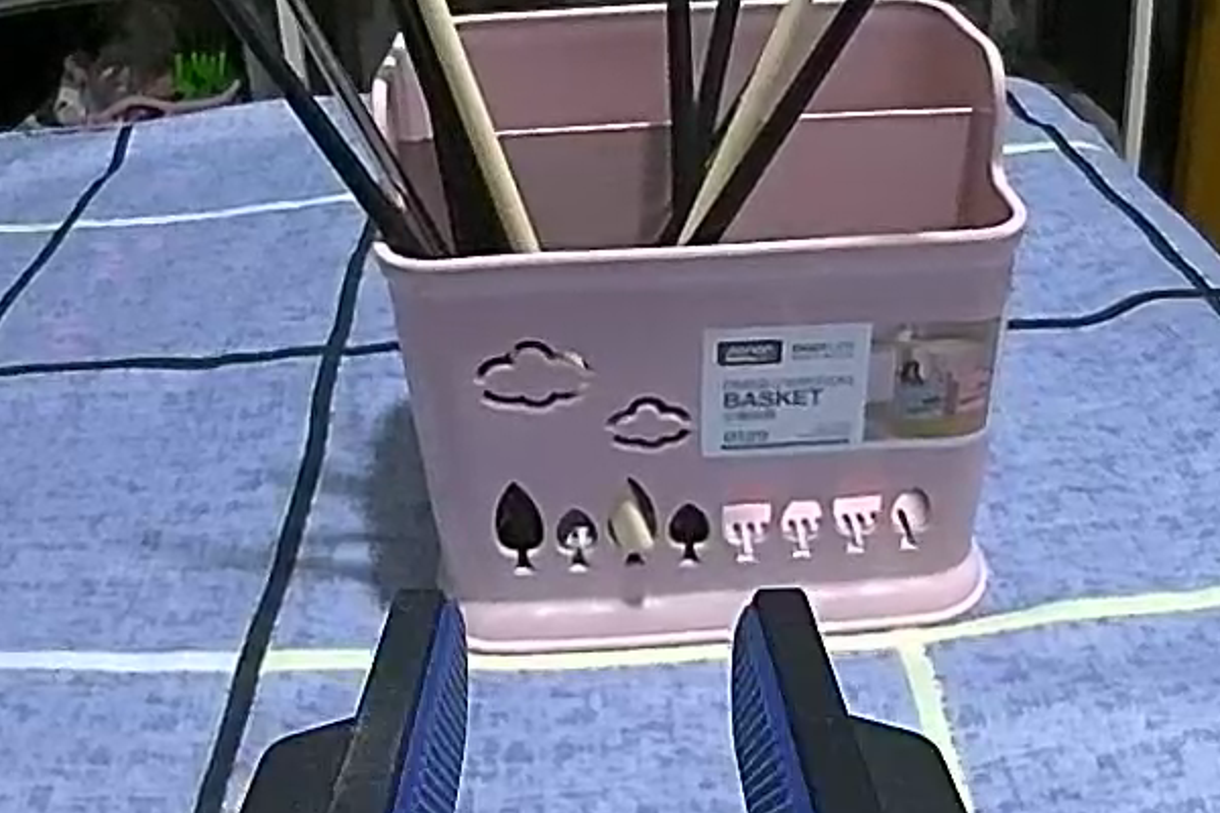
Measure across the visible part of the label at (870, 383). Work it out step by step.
Physical size ≈ 6.8 cm
Endpoints: (700, 394), (991, 376)
Size in pixels = √((991 − 700)² + (394 − 376)²) = 292 px
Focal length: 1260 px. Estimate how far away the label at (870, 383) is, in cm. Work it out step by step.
Distance from the camera = focal length × physical size ÷ size in pixels = 1260 × 6.8 ÷ 292 = 29.3 cm
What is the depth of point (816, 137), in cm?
30.0
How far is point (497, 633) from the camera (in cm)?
31.3
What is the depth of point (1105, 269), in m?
0.463
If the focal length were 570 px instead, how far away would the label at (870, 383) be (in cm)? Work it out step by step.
Distance from the camera = focal length × physical size ÷ size in pixels = 570 × 6.8 ÷ 292 = 13.3 cm
